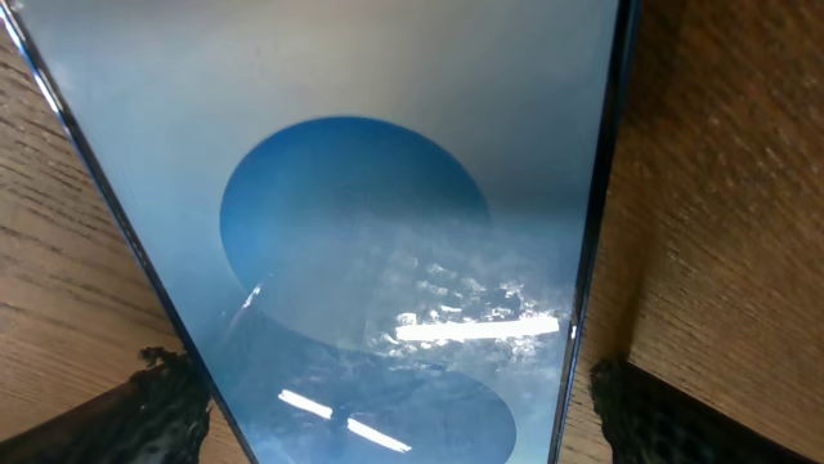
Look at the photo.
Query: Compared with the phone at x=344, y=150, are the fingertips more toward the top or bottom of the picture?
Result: bottom
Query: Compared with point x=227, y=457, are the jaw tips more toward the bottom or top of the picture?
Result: top
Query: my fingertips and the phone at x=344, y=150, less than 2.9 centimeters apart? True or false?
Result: false
